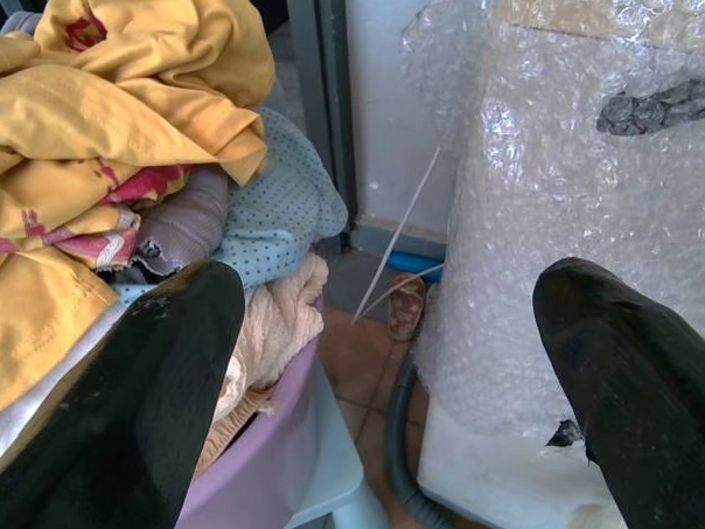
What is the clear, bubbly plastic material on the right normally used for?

It is normally used to cushion and protect items during shipping or storage.

Compute the depth of the spot at (163, 30) in camera coordinates. In centimetres, please.

Roughly 25.1 centimeters.

How big is the depth gap between the grey hose at (393, 450) and the spot at (622, 115)? In centimetres, please.

The grey hose at (393, 450) sits 64.9 centimeters further back.

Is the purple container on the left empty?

No, it's full of fabric.

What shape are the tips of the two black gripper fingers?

The tips are rounded and tapered.

distance the spot at (178, 56) and the grey hose at (393, 450)
In centimetres, please.

Somewhere around 76.1 centimeters.

